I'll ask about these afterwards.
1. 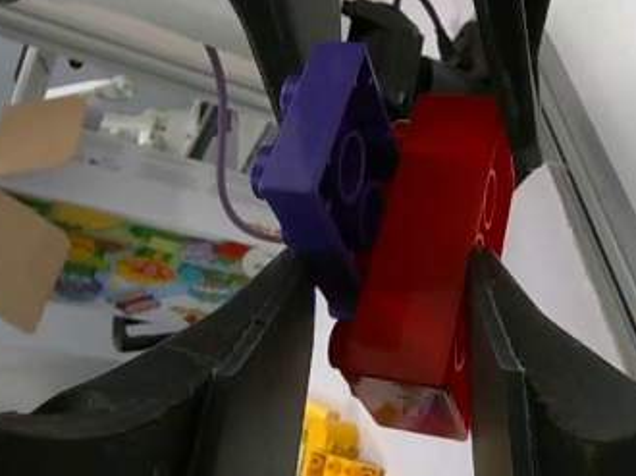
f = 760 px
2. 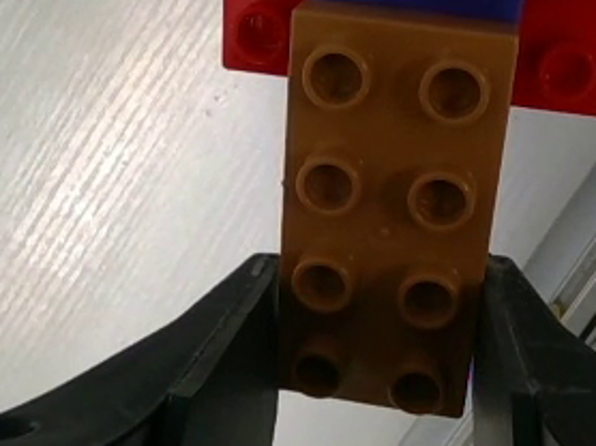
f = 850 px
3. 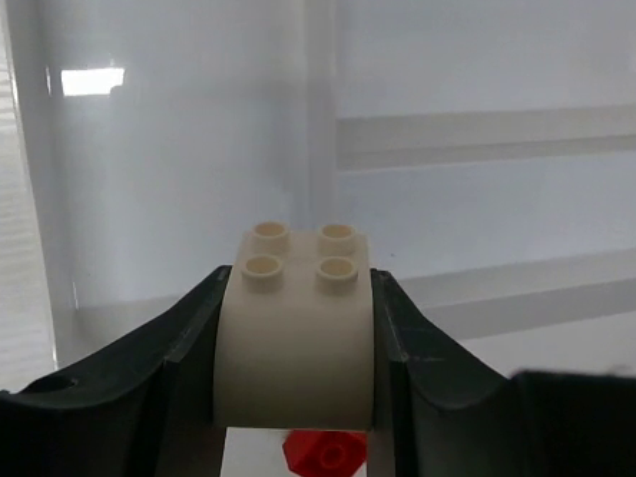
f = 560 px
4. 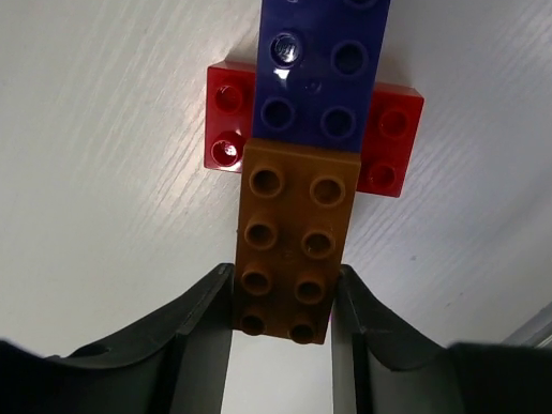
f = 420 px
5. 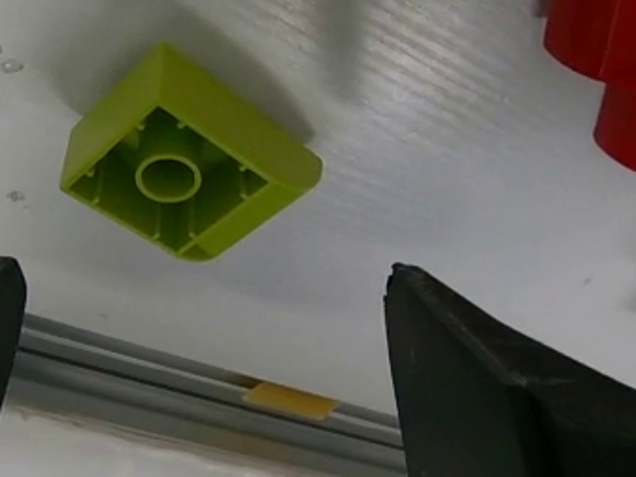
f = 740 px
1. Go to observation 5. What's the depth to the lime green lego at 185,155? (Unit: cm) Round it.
About 14 centimetres from the camera.
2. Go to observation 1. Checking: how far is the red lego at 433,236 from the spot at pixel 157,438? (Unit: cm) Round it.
It comes to 8 centimetres.
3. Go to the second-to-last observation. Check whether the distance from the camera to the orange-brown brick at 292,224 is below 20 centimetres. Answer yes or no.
Yes.
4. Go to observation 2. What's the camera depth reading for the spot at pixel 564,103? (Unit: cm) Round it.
I'd say 13 centimetres.
